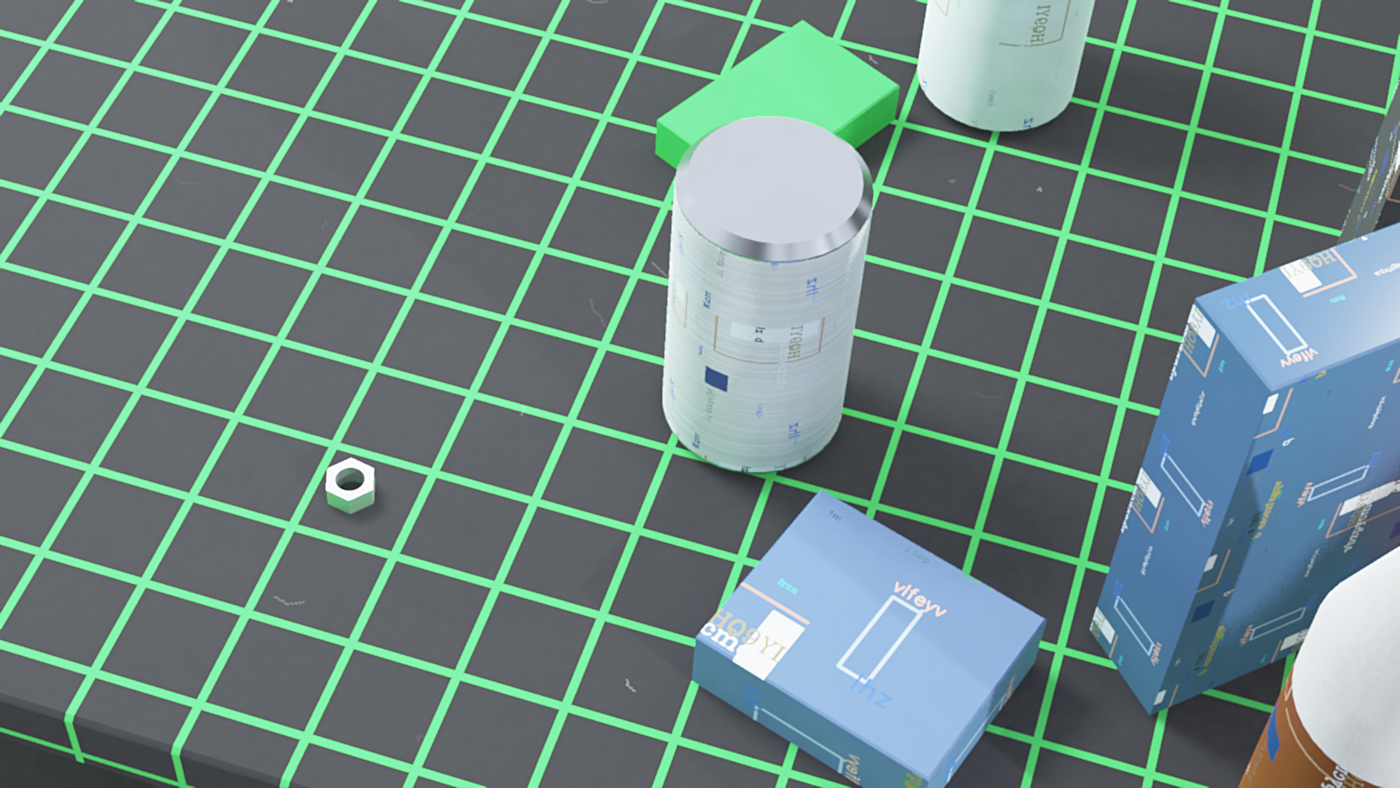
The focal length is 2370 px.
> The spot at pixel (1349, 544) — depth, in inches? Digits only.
30.3
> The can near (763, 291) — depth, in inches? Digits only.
30.5
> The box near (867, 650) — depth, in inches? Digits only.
30.6
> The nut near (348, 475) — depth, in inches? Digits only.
33.2
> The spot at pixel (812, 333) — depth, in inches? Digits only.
31.3
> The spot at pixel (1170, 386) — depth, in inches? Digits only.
28.1
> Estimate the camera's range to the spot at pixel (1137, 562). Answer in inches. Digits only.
30.3
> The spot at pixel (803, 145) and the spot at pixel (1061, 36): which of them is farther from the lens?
spot at pixel (1061, 36)
